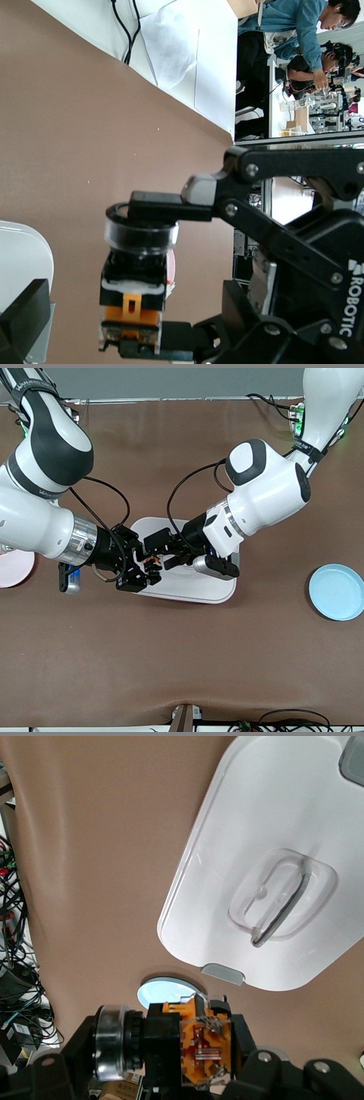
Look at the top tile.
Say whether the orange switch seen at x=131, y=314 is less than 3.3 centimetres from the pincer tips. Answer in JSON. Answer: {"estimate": true}
